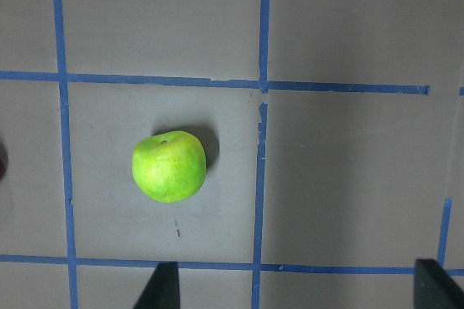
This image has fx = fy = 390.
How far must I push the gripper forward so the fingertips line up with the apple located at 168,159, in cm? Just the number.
24.5
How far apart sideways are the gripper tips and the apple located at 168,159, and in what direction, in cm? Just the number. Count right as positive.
-11.5
